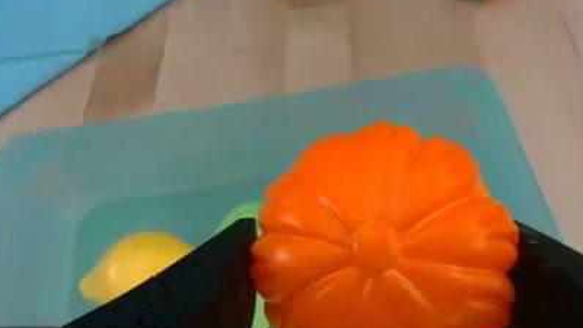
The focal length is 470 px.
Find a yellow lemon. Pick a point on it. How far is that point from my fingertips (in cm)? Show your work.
Where the fingertips would meet: pixel (364, 243), depth ≈ 11.0 cm
Yellow lemon: pixel (143, 252), depth ≈ 22.9 cm
Ahead = object depth − fingertip depth = 22.9 − 11.0 = 11.9 cm
Right of the fingertips ≈ -9.6 cm
Down from the fingertips ≈ 2.6 cm
Total distance = √(ahead² + right² + down²) = √(11.9² + (-9.6)² + 2.6²) = 15.5 cm
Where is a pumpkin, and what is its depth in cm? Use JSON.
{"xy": [385, 248], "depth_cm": 7.1}
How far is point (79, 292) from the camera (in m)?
0.259
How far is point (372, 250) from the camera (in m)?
0.071
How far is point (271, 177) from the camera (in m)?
0.292
